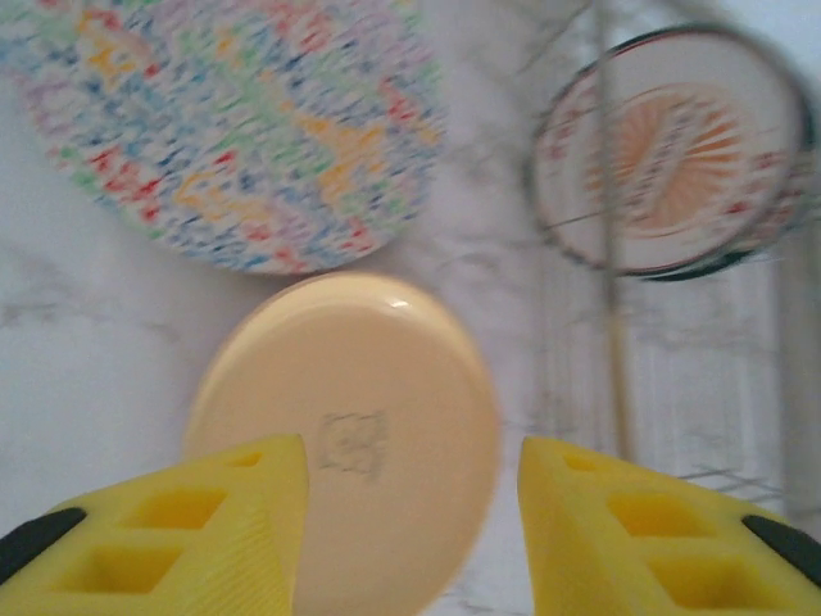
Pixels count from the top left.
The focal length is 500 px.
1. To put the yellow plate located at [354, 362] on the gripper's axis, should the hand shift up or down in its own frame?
Down
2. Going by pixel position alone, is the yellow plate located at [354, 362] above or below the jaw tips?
Above
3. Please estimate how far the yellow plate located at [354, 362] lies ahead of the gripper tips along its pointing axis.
Approximately 183 mm
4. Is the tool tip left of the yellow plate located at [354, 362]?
No
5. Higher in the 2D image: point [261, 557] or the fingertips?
The fingertips
